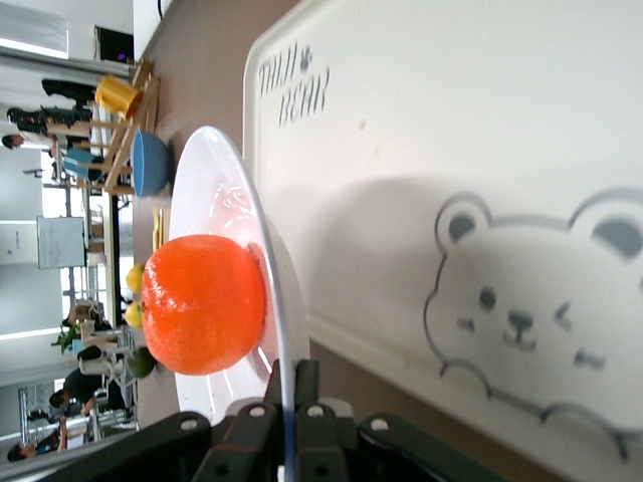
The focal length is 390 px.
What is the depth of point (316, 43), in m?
0.312
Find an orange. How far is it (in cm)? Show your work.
Position in the image: (204, 295)
Endpoints: (202, 235), (202, 374)
Size in the image = 374 − 235 = 139 px
Physical size ≈ 6.7 cm
Depth = focal length × physical size / size in the image = 390 × 6.7 / 139 = 18.8 cm
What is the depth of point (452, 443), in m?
0.212
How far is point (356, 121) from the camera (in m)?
0.272
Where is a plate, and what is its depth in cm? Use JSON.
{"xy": [215, 201], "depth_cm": 23.2}
